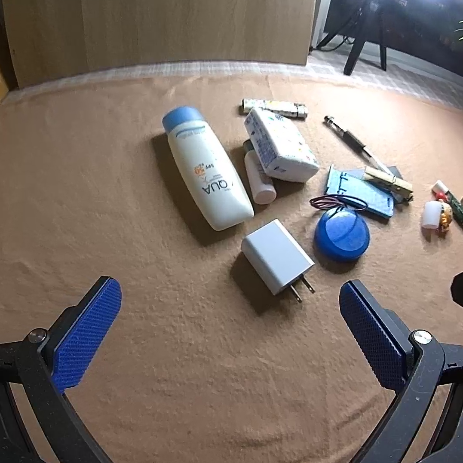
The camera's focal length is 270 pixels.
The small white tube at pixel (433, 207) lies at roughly 22.6 centimetres from the camera.
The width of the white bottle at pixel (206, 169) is 4.5 centimetres.
